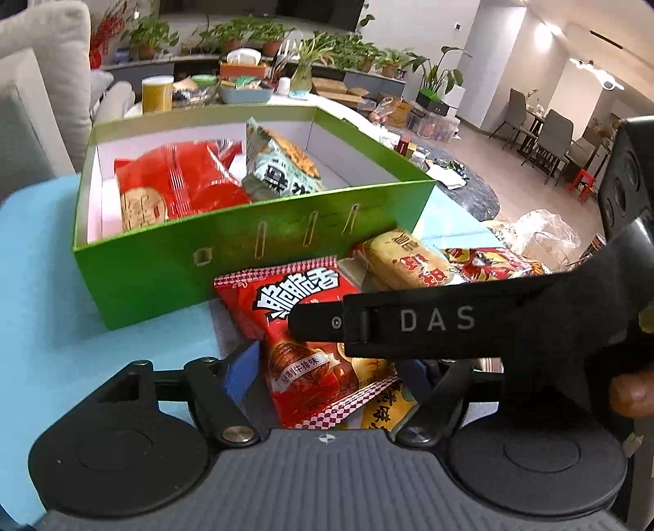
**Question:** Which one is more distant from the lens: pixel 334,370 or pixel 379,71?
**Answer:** Pixel 379,71

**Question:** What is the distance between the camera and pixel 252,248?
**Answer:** 0.6ft

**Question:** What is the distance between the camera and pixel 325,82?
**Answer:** 6.8ft

